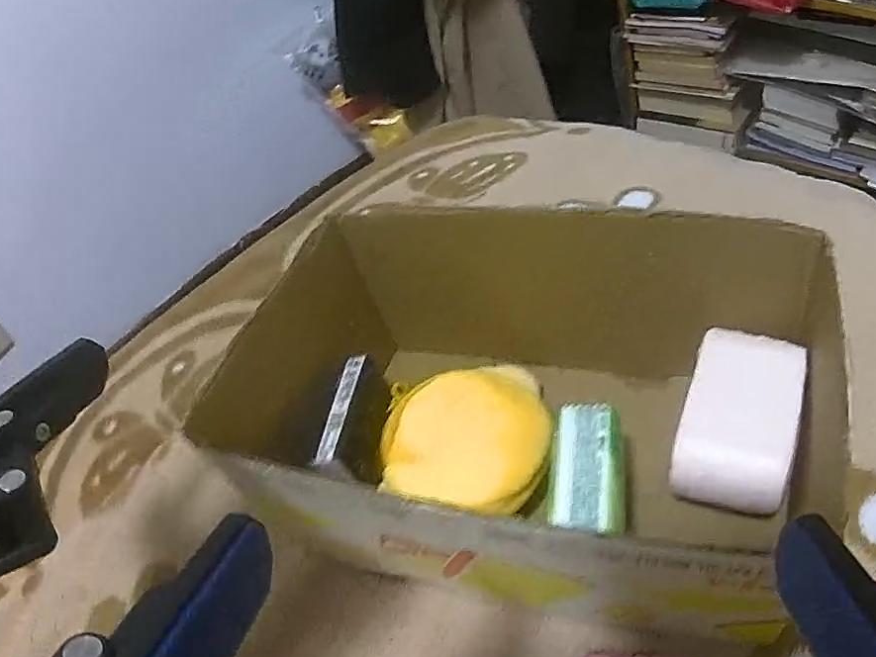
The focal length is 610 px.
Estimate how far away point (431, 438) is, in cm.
27.7
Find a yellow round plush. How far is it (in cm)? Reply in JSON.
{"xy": [467, 436], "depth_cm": 27.7}
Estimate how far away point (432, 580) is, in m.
0.262
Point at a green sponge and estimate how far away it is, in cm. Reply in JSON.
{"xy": [591, 466], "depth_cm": 24.2}
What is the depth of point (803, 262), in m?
0.242
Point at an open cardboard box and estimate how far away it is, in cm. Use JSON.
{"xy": [566, 560], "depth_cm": 18.9}
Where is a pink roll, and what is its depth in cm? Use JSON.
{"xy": [739, 422], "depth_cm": 24.2}
